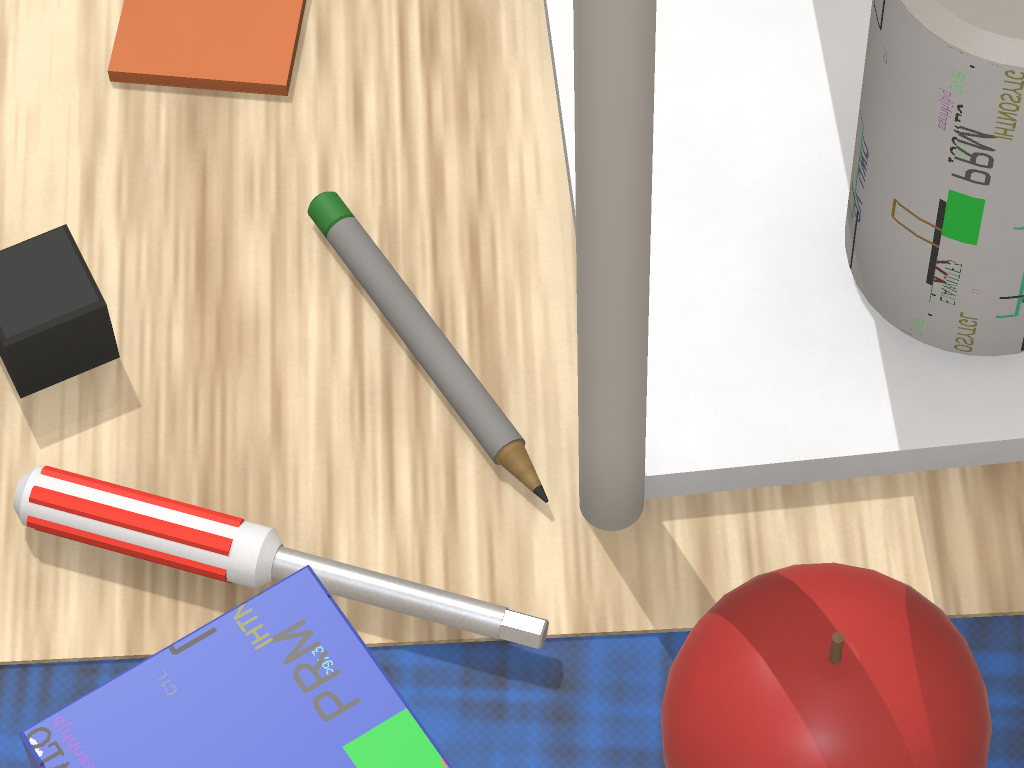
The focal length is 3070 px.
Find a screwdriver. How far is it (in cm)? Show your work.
Location: (237, 551)
Endpoints: (15, 490), (546, 635)
Span in pixels = sqrt((546 - 15)**2 + (635 - 490)**2) = 550 px
Actual span ~ 13.1 cm
Distance from the camera = focal length * actual span / span in pixels = 3070 * 13.1 / 550 = 73.1 cm
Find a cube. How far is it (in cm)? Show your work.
Location: (51, 313)
Endpoints: (17, 244), (72, 376)
Span in pixels = sqrt((72 - 17)**2 + (376 - 244)**2) = 143 px
Actual span ~ 3.5 cm
Distance from the camera = focal length * actual span / span in pixels = 3070 * 3.5 / 143 = 75.1 cm
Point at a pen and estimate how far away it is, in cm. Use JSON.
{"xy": [424, 339], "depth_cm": 75.4}
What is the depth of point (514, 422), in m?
0.75
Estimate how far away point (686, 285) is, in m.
0.76
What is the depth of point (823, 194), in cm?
77.0
